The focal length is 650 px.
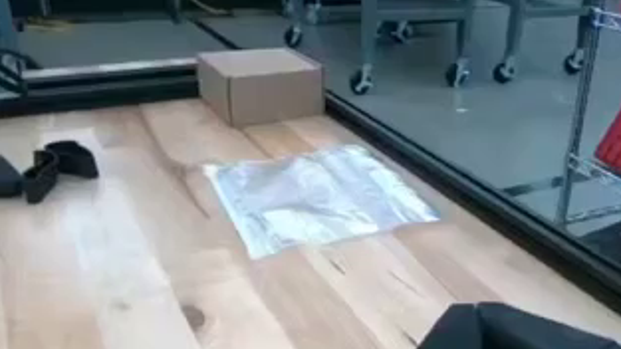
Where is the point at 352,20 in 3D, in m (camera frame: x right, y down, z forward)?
(0.330, -1.140, 4.878)

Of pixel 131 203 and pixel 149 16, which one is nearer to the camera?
pixel 131 203

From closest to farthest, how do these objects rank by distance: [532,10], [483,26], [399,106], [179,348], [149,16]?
[179,348], [399,106], [532,10], [483,26], [149,16]

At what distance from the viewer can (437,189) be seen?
20.51 inches

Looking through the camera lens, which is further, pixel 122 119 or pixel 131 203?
pixel 122 119

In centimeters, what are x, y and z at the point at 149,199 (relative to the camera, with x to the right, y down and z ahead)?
(-12.0, 2.0, 51.7)

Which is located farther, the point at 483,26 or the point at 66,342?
the point at 483,26

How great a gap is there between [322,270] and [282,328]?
65 millimetres

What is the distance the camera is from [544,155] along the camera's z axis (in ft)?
8.467

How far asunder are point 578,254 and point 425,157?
0.599 feet

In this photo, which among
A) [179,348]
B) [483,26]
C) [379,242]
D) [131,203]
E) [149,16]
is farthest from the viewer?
[149,16]

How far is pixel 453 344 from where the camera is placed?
8.3 centimetres

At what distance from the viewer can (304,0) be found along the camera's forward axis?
4822 mm

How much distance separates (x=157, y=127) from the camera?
662 mm

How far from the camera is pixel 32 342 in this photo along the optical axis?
1.174 ft

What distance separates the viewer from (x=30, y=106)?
705 mm

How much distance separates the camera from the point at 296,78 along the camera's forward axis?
68.4 cm

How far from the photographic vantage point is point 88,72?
2.610ft

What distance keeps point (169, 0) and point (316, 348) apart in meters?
4.898

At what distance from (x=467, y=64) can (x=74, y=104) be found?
3.211 m

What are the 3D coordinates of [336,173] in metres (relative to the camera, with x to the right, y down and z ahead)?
(0.024, 0.000, 0.554)

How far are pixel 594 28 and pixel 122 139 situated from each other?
111.1 centimetres

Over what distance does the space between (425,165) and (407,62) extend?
3.477 meters
